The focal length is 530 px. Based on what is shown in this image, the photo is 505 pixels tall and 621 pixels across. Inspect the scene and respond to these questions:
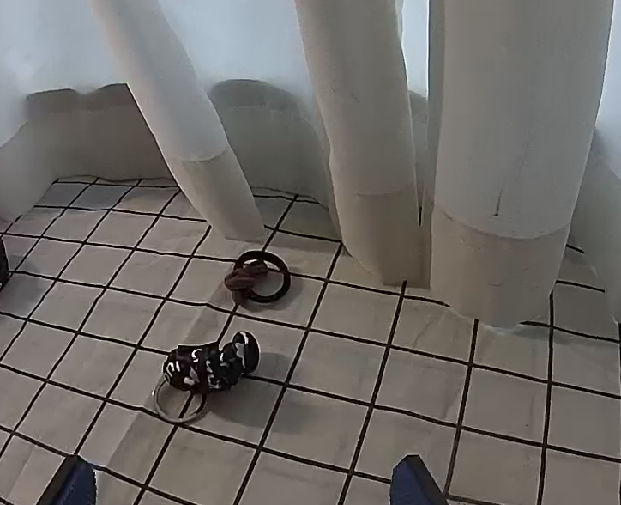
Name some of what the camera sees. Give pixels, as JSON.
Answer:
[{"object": "metal ring", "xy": [209, 370]}]

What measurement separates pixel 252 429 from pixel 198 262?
0.434ft

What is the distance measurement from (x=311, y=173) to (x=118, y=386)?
19.9 cm

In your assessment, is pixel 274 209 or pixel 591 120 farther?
pixel 274 209

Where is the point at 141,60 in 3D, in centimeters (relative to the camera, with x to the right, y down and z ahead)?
(-8.8, -10.8, 26.6)

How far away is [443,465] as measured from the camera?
0.774ft

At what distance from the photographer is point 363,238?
12.17 inches

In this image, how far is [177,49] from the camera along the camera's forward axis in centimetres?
27.1

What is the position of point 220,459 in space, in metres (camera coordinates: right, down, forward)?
(-0.044, 0.102, 0.245)

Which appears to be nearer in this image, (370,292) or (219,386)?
(219,386)

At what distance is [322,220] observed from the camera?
0.375 metres

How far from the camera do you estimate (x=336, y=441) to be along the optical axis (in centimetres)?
25.0

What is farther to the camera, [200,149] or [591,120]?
[200,149]

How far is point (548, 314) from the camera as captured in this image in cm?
29.8

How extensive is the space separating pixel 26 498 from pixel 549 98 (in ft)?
1.045

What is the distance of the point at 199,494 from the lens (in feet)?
0.756

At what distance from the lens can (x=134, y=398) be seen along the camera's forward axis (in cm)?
27.1

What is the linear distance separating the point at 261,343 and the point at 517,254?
0.150 m
